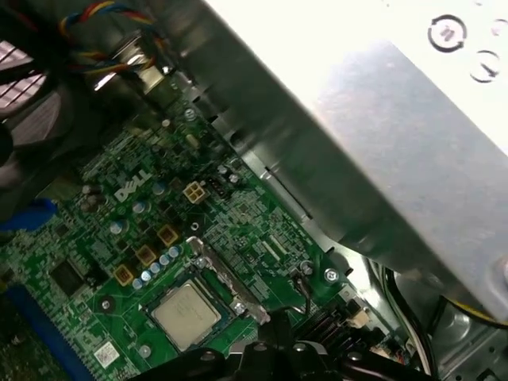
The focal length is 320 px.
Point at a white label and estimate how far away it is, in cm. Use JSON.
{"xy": [106, 355], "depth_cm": 19.3}
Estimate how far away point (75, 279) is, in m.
0.194
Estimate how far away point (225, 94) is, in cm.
12.1
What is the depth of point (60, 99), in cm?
13.6
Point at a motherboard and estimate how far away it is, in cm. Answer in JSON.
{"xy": [168, 253], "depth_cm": 19.1}
